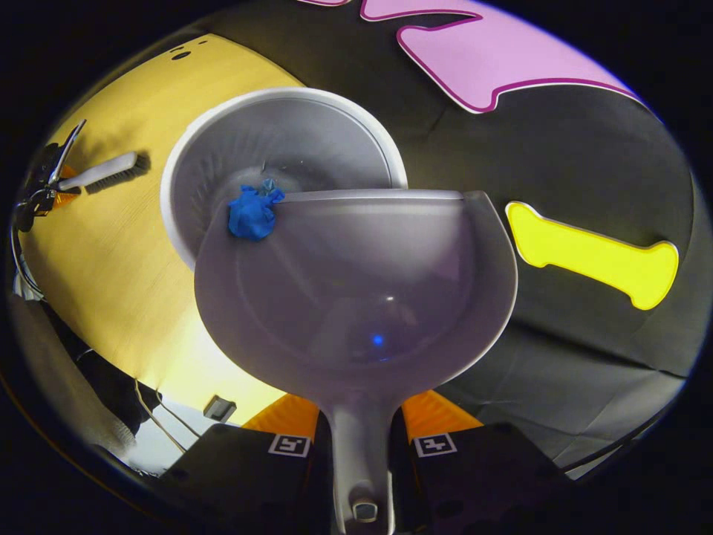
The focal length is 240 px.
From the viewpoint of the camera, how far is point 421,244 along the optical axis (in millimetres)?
169

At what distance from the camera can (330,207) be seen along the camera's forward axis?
0.169 meters

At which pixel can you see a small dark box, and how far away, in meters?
(218, 407), 0.364 meters

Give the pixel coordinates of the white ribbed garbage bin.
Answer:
(218, 152)

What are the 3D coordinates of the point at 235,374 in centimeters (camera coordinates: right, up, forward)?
(-24.6, -24.4, 38.9)

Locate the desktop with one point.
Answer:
(104, 245)

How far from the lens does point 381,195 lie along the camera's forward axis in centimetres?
16.6

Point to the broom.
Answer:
(100, 172)

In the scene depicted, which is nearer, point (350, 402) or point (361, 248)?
point (350, 402)

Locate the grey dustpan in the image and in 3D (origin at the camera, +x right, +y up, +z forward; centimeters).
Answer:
(356, 286), at (0.0, -1.6, 17.2)

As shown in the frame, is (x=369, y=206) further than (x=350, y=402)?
Yes

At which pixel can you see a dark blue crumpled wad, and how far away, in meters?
(251, 213), 0.156 meters

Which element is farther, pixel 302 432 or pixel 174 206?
pixel 174 206

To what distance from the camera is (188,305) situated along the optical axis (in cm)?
34.2

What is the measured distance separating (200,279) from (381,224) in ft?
0.430

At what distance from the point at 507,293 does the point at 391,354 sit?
0.290ft

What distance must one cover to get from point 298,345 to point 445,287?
11.5 centimetres

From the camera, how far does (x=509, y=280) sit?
129 millimetres

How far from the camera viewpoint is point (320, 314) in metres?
0.166

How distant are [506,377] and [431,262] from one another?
552 millimetres

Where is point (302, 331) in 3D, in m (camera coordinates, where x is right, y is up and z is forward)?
(-0.038, -0.051, 0.159)

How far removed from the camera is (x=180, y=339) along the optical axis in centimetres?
33.5

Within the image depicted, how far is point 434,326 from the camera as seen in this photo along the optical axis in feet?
0.510
